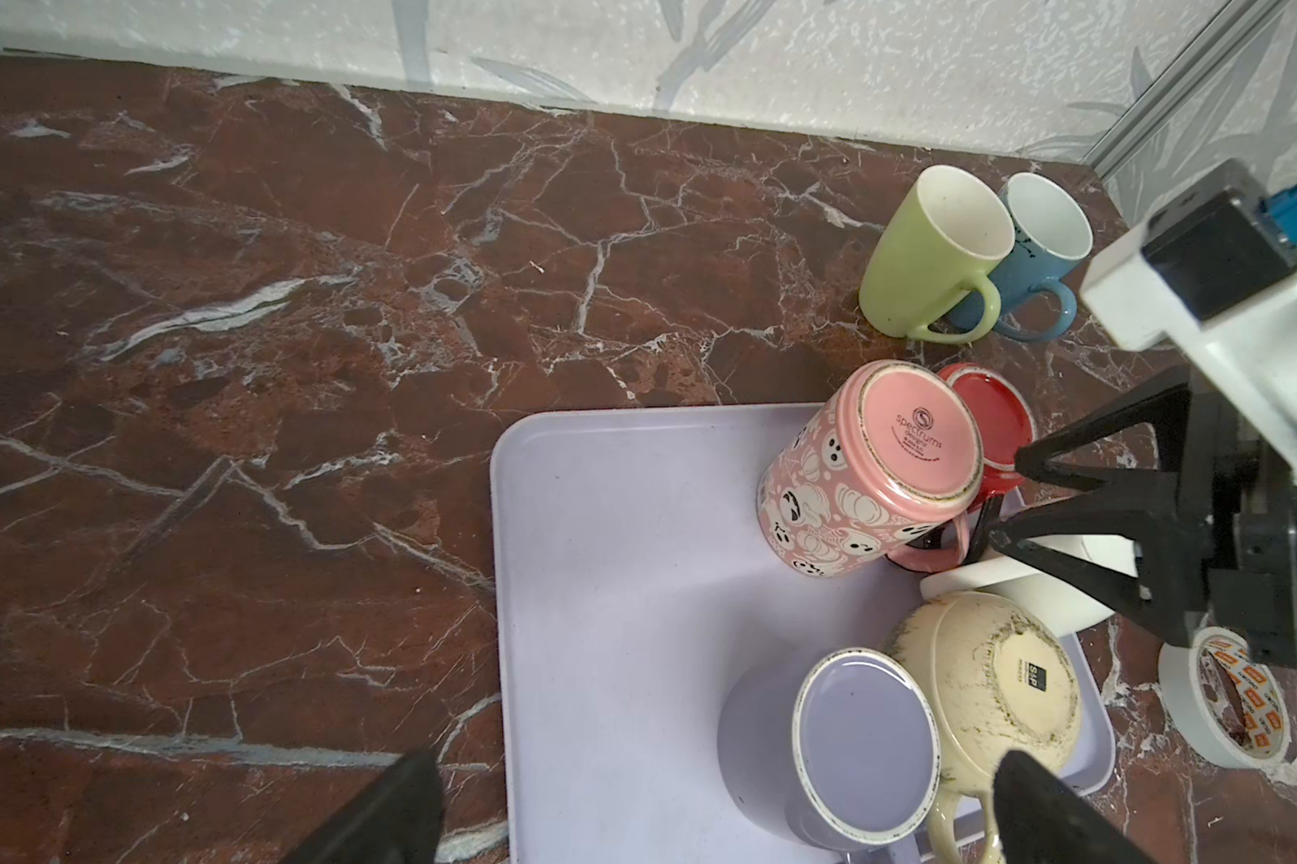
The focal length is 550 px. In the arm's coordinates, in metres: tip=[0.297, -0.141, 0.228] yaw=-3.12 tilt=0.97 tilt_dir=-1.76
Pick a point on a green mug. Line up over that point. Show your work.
Green mug: at (946, 240)
Spot straight below the gripper: (594, 780)
Gap right in the image ≈ 0.198 m
Gap up in the image ≈ 0.306 m
Image right, in the arm's axes = (cos(yaw), sin(yaw)) = (cos(-3.12), sin(-3.12)) = (-1.000, -0.022)
Image up, in the arm's axes = (-sin(yaw), cos(yaw)) = (0.022, -1.000)
Move = gap right × image right + gap up × image up = 0.198 × (-1.000, -0.022) + 0.306 × (0.022, -1.000) = (-0.191, -0.310) m
Target = tip + move = (0.297, -0.141) + (-0.191, -0.310) = (0.106, -0.451) m
Length of the move = √((-0.191)² + (-0.310)²) = 0.364 m
Lined up before moving (within 0.02 m)? 0.364 ≥ 0.02, so no
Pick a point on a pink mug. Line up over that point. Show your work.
Pink mug: at (875, 473)
Spot straight below the gripper: (594, 780)
Gap right in the image ≈ 0.109 m
Gap up in the image ≈ 0.121 m
Image right, in the arm's axes = (cos(yaw), sin(yaw)) = (cos(-3.12), sin(-3.12)) = (-1.000, -0.022)
Image up, in the arm's axes = (-sin(yaw), cos(yaw)) = (0.022, -1.000)
Move = gap right × image right + gap up × image up = 0.109 × (-1.000, -0.022) + 0.121 × (0.022, -1.000) = (-0.106, -0.123) m
Target = tip + move = (0.297, -0.141) + (-0.106, -0.123) = (0.191, -0.264) m
Length of the move = √((-0.106)² + (-0.123)²) = 0.162 m
Lined up before moving (within 0.02 m)? 0.162 ≥ 0.02, so no
